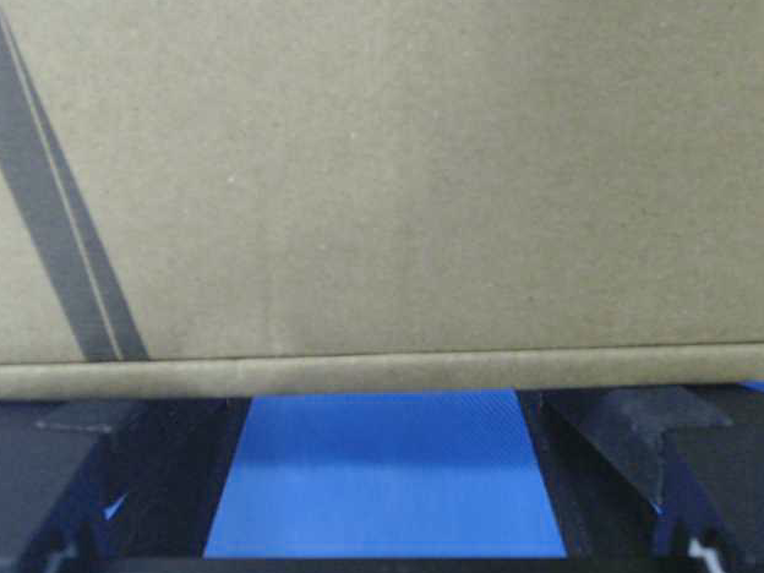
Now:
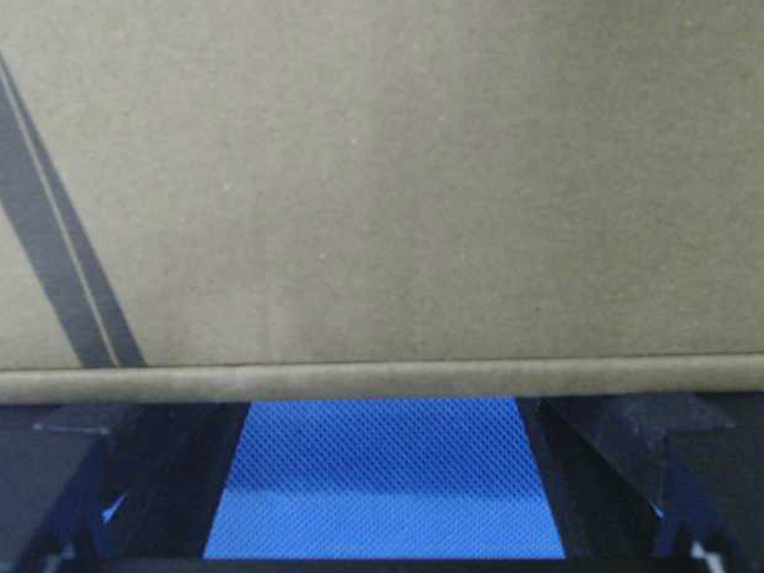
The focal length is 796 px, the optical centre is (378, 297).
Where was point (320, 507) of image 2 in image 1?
[322, 482]
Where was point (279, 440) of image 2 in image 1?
[289, 424]
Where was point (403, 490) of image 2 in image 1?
[390, 466]
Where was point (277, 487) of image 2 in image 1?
[287, 465]
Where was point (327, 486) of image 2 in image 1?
[328, 464]
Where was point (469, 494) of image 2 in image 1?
[444, 469]
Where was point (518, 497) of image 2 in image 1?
[484, 471]
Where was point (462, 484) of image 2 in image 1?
[438, 460]
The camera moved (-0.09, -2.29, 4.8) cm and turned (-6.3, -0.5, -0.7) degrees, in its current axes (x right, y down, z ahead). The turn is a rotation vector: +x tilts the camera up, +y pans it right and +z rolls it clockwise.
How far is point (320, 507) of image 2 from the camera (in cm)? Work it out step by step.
Same point in image 1: (322, 482)
Lens distortion: small
Corrected for the turn = (322, 482) rotated by (6.3, 0.5, 0.7) degrees = (328, 391)
Parallax in y = 391 − 507 = -116 px
Pixels from centre = 391 − 297 = 94 px
Depth = (focal length × move down − pixels from centre × move ahead) ÷ parallax = (796 × (-2.29) − 94 × 4.8) ÷ (-116) = (-1822.84 − 451.2) ÷ (-116) = -2274.04 ÷ (-116) = 19.6 cm
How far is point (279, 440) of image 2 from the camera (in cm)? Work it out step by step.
Same point in image 1: (289, 424)
Lens distortion: small
Corrected for the turn = (289, 424) rotated by (6.3, 0.5, 0.7) degrees = (296, 334)
Parallax in y = 334 − 440 = -106 px
Pixels from centre = 334 − 297 = 37 px
Depth = (focal length × move down − pixels from centre × move ahead) ÷ parallax = (796 × (-2.29) − 37 × 4.8) ÷ (-106) = (-1822.84 − 177.6) ÷ (-106) = -2000.44 ÷ (-106) = 18.9 cm
